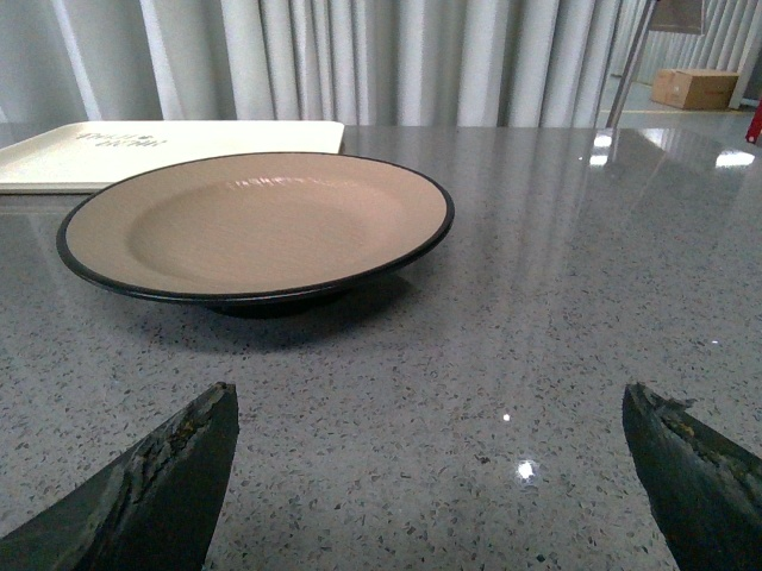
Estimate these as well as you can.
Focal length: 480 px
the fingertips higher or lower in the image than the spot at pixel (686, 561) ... higher
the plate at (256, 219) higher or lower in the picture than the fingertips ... higher
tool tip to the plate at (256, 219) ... 265 millimeters
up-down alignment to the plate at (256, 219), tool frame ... 55 millimeters down
